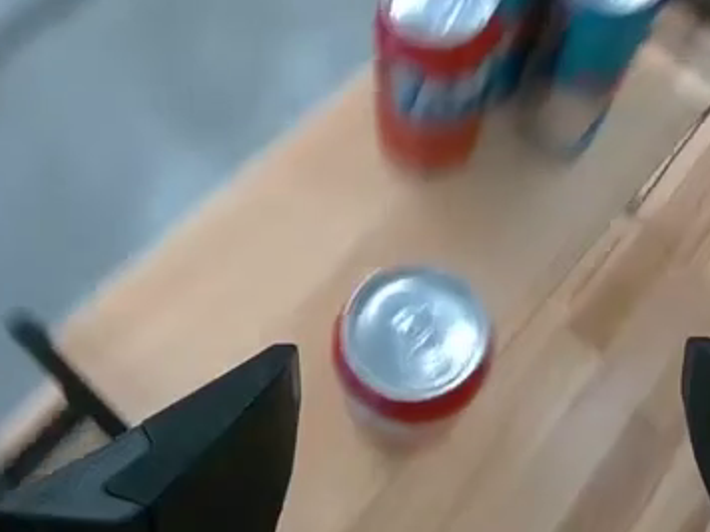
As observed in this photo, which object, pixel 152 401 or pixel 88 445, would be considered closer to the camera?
pixel 152 401

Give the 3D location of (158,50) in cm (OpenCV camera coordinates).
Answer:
(-48.8, -54.2, 167.9)

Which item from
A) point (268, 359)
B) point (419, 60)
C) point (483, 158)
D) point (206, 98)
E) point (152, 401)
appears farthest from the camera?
point (206, 98)

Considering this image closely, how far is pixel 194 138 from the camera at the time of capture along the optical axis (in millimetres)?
1569

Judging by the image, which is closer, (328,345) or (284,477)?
(284,477)

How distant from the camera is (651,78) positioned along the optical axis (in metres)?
0.430

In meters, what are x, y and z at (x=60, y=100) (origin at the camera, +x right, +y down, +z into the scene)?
(-0.706, -0.401, 1.639)

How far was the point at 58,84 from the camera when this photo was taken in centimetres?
165.9

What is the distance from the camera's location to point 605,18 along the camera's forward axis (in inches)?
11.70

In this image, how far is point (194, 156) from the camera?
5.082 feet

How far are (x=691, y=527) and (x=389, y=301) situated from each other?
0.364 metres

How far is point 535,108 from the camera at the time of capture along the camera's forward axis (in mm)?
382

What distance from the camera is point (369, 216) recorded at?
398mm

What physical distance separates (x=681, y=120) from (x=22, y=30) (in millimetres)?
1763

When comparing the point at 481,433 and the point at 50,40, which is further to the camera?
the point at 50,40

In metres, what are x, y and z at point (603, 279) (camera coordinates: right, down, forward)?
(0.211, 0.012, 0.531)

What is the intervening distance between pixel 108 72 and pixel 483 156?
1485 mm

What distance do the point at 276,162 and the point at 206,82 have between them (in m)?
1.313

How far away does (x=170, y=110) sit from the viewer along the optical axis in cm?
160.5

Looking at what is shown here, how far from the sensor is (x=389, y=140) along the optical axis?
39.1 cm

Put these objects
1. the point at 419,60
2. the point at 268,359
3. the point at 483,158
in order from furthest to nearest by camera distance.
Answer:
the point at 483,158 → the point at 419,60 → the point at 268,359

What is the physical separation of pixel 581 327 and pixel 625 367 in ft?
0.153

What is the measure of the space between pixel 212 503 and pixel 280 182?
1.137ft
